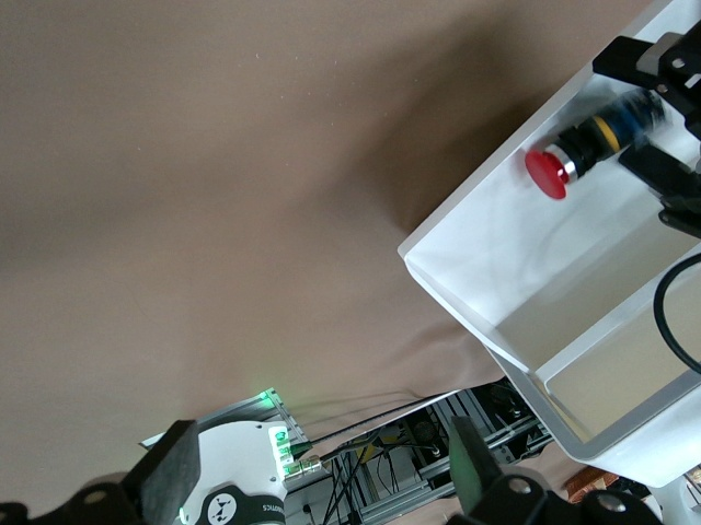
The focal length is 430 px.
<question>Give me the in-plane correction for aiming the gripper at the red cap at 546,170. Round it. Use a full sentence.</question>
<answer>Getting the TCP in line with the red cap at 546,170 takes 14 cm to the right and 12 cm up.</answer>
<question>What's the depth of the red cap at 546,170 in this frame? Round it. Use a full sentence.</question>
<answer>The range from the camera to the red cap at 546,170 is 29 cm.</answer>
